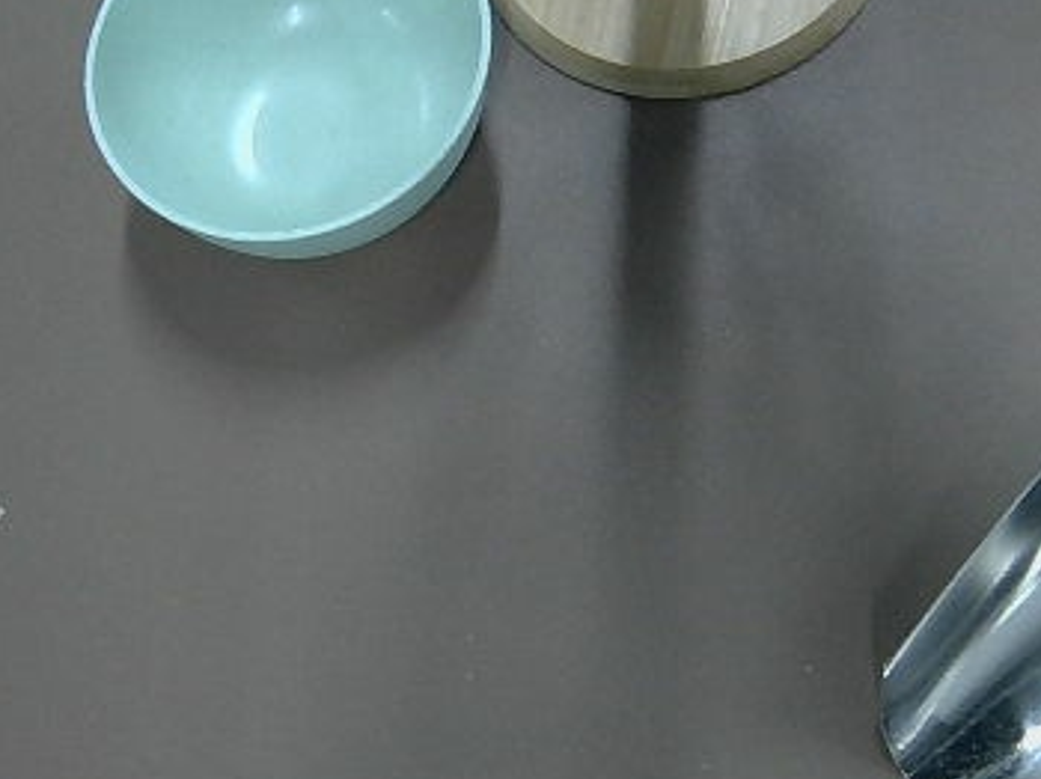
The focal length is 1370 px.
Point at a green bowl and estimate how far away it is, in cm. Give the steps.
Pixel: (287, 57)
Edges: (87, 65), (489, 65)
Size in the image = 489 - 87 = 402 px
Actual size ≈ 13.2 cm
Depth = focal length · actual size / size in the image = 1370 · 13.2 / 402 = 45.0 cm
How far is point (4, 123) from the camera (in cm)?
51.9
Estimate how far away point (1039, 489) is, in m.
0.40
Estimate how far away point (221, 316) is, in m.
0.48
